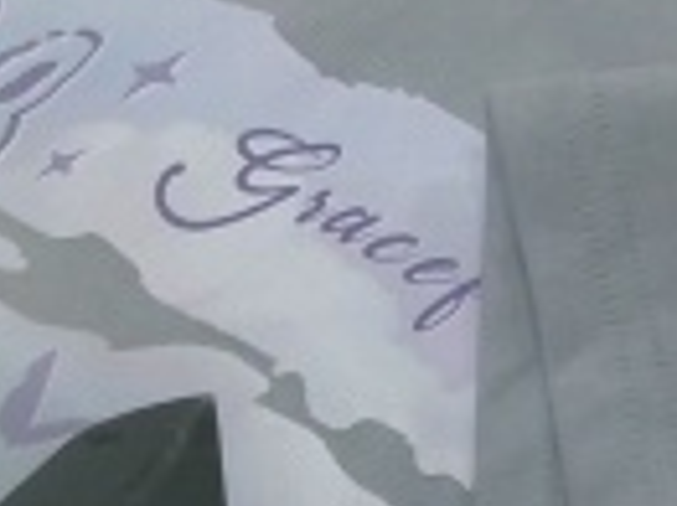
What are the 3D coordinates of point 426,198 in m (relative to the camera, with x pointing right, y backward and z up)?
(0.016, -0.198, 0.009)

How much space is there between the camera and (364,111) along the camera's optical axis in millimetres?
215

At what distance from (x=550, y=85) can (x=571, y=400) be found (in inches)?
2.22

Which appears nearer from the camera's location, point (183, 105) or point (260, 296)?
point (260, 296)

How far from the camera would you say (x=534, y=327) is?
6.91 inches

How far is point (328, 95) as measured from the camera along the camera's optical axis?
0.721ft

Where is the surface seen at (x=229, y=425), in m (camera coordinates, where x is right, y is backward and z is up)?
(-0.016, -0.176, -0.027)

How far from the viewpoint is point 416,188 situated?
0.200 meters

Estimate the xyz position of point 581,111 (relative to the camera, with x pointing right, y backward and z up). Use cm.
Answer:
(4.0, -18.5, 2.3)

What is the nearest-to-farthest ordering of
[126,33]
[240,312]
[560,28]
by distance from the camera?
[240,312] → [560,28] → [126,33]

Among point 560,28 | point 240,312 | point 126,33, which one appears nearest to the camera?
point 240,312

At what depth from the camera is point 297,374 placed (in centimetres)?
17.9

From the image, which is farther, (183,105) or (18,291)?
(183,105)

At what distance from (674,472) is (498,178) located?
6.2cm

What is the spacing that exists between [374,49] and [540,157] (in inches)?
2.14

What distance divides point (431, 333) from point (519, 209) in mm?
25

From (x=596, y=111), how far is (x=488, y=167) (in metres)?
0.021

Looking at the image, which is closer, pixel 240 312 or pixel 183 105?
pixel 240 312

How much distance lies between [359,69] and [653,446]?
100 mm

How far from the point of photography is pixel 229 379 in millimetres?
182

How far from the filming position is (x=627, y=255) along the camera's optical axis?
0.567 feet

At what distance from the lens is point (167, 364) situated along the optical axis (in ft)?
0.610

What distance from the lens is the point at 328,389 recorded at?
0.176 metres
